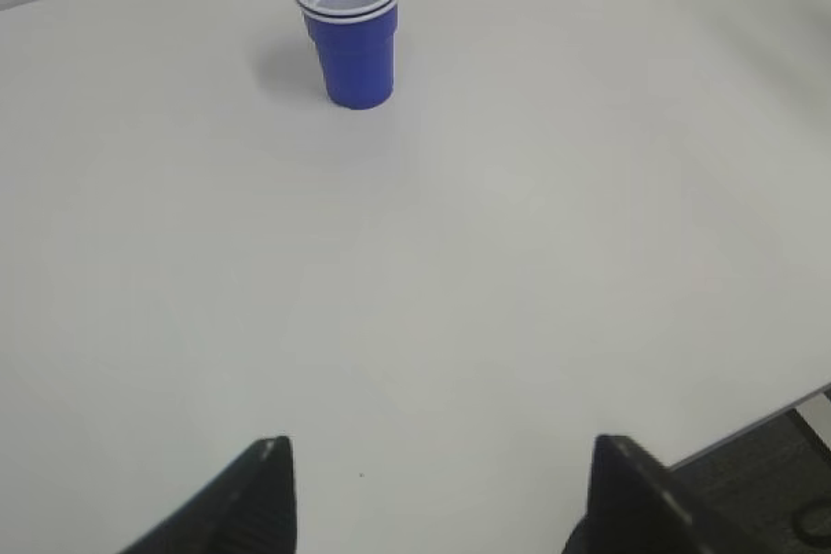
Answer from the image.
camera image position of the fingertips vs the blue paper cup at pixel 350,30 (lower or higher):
Lower
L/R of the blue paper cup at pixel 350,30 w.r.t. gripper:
Left
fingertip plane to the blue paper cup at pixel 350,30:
0.218 m
